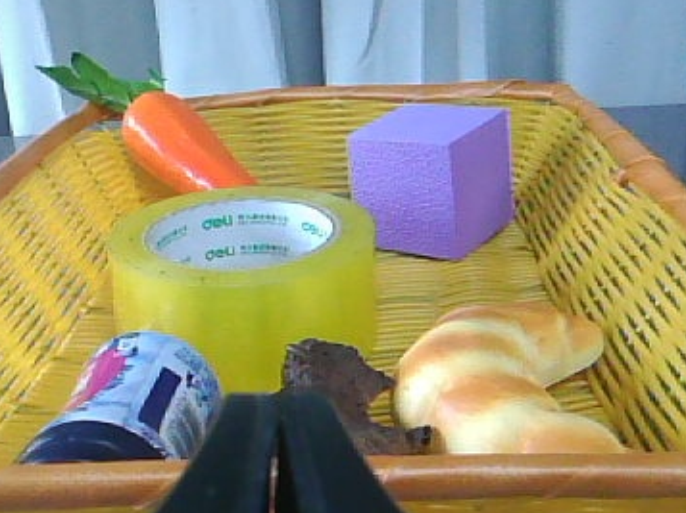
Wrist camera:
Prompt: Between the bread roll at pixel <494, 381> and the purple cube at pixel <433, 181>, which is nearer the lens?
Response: The bread roll, I think.

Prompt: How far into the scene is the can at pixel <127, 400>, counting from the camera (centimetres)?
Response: It's roughly 28.1 cm from the lens.

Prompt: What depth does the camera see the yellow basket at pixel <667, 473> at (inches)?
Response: I'd estimate 7.4 in.

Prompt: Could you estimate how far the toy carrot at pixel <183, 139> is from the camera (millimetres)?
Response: That's 513 mm.

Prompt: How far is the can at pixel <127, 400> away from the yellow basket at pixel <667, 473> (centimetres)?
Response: ~15.3 cm

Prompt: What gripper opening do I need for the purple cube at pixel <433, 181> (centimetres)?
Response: Something like 8.5 cm.

